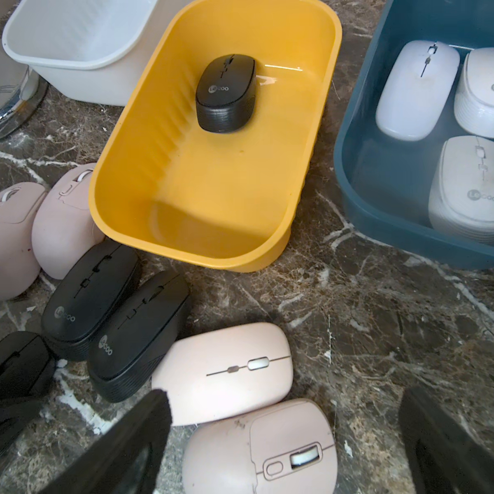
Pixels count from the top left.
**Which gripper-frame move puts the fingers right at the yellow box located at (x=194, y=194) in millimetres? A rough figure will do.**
left: 92 millimeters, up: 7 millimeters, forward: 204 millimeters

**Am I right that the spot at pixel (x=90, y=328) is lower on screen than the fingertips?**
no

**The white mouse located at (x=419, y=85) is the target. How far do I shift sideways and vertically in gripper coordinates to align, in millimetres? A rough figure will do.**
right: 121 millimeters, up: 97 millimeters

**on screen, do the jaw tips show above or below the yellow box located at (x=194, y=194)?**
below

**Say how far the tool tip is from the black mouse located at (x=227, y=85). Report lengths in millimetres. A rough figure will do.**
271 millimeters

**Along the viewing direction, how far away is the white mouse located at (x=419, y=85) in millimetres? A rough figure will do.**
253 millimeters

